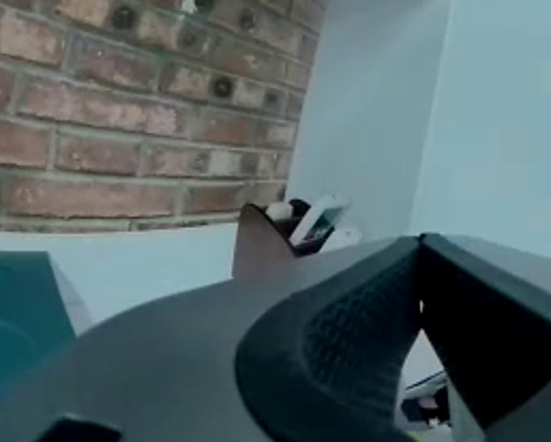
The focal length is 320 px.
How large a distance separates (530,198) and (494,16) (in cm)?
31.4

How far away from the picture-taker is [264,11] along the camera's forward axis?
0.491m

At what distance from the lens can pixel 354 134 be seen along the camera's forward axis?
0.475 m

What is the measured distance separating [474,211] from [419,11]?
1.074 ft

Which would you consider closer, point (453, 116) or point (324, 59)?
point (453, 116)

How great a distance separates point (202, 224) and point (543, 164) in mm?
553

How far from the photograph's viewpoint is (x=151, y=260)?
47.0 centimetres

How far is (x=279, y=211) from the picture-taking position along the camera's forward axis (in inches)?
20.23

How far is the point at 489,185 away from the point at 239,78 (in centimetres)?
44.4

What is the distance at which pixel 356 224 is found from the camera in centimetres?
49.4

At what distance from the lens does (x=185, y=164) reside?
1.756 ft

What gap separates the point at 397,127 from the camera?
0.419 meters

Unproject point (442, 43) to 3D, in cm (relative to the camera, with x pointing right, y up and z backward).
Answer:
(21.2, 22.7, -34.3)

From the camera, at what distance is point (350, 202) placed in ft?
1.640

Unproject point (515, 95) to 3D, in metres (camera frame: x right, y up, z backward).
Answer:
(0.352, 0.167, -0.368)

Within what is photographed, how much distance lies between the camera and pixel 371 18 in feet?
1.376

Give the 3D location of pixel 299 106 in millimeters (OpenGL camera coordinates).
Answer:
(37, 220, -627)

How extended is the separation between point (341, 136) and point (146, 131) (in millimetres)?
285

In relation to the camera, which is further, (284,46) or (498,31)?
(284,46)

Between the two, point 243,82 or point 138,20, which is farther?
point 243,82

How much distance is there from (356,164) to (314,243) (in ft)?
0.429
